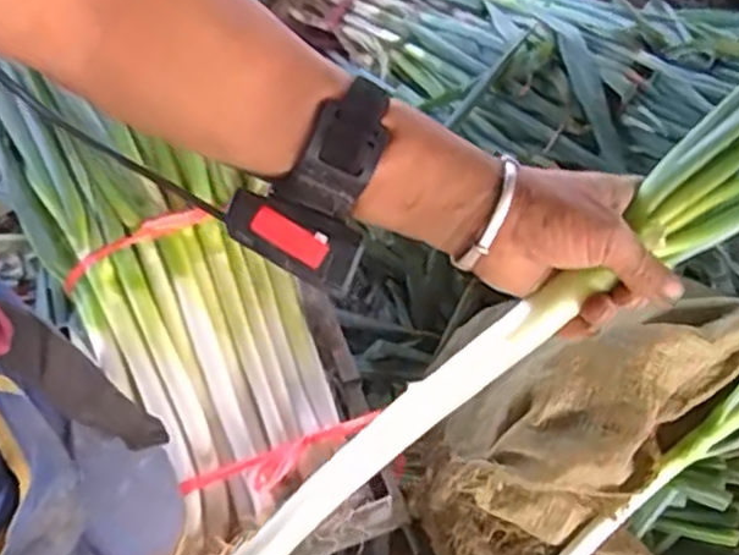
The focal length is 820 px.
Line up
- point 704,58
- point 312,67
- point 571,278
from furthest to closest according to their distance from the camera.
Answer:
point 704,58 → point 571,278 → point 312,67

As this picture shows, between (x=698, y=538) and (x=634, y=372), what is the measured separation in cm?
22.1

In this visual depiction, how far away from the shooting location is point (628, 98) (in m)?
1.186

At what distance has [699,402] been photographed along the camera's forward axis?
914mm

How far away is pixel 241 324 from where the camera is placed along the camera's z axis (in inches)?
38.07

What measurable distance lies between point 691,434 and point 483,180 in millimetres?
626

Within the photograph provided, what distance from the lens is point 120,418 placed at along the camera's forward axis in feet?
1.806

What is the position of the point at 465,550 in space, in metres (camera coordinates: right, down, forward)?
(0.107, 0.303, 0.901)

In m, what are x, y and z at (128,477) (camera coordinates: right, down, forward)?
(-0.193, 0.161, 0.667)

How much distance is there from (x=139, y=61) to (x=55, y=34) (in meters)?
0.037

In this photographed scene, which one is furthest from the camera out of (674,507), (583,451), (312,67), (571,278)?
(674,507)

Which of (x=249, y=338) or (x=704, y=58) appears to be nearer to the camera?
(x=249, y=338)

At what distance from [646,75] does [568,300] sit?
0.824m

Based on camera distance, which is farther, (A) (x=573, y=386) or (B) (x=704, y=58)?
(B) (x=704, y=58)

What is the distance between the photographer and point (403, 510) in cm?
107.4

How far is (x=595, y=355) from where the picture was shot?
885 mm

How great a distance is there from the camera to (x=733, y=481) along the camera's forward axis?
92.8 cm

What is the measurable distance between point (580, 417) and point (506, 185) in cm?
50.5

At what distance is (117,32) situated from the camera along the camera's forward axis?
36.7cm

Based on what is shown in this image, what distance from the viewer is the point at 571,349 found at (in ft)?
2.921

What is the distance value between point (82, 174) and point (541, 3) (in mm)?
793

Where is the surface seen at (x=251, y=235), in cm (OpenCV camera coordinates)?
(-5.9, -2.1, 41.7)
